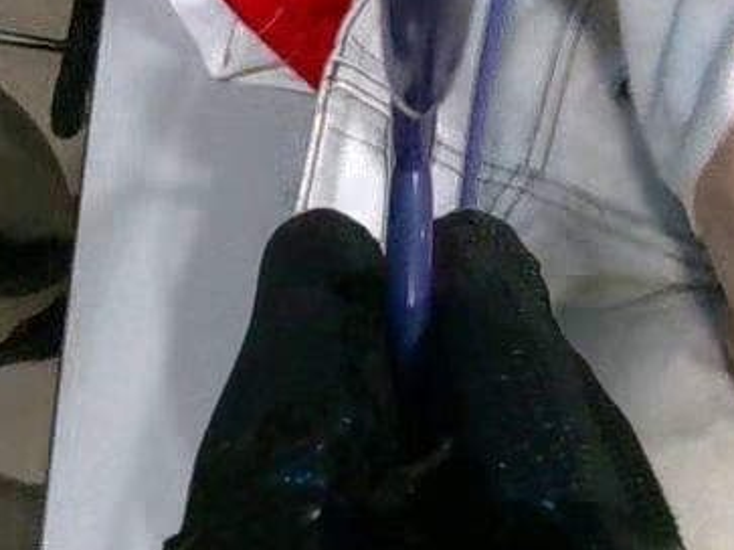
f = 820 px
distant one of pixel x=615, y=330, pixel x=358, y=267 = pixel x=615, y=330
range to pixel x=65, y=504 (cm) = 24.0
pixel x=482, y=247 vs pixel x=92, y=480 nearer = pixel x=482, y=247
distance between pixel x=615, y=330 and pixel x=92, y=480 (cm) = 16.1
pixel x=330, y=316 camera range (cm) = 7.2
